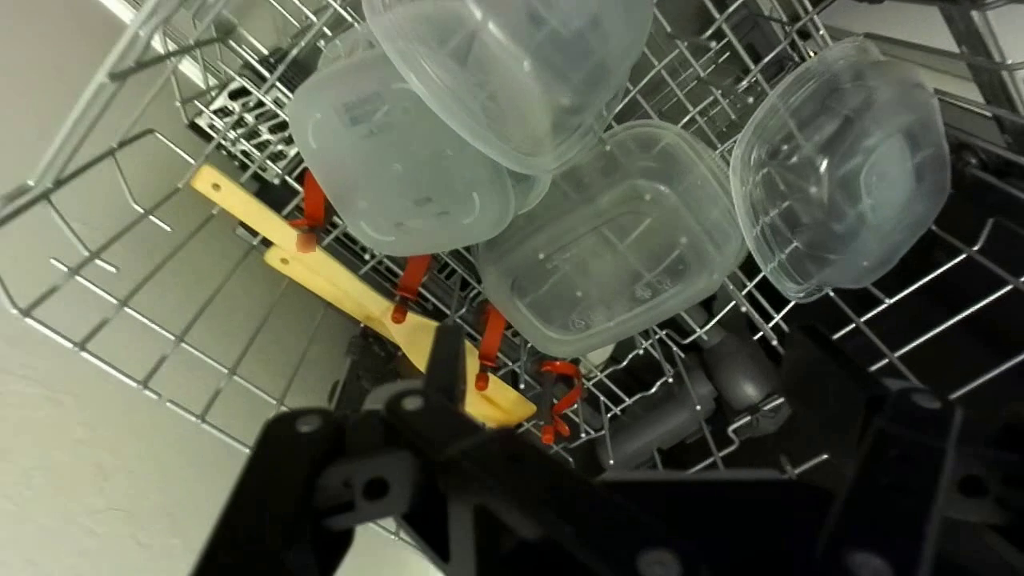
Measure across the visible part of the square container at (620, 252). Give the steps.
Real span ≈ 20.2 cm
Edges: (521, 334), (721, 159)
Span in pixels = √((721 − 521)² + (334 − 159)²) = 266 px
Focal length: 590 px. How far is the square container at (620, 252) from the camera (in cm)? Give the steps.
Depth = focal length × real span ÷ span in pixels = 590 × 20.2 ÷ 266 = 44.8 cm
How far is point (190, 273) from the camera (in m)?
0.460
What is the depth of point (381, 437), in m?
0.112
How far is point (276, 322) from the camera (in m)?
0.496
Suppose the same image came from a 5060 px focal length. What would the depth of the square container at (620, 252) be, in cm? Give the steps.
Depth = focal length × real span ÷ span in pixels = 5060 × 20.2 ÷ 266 = 384.3 cm
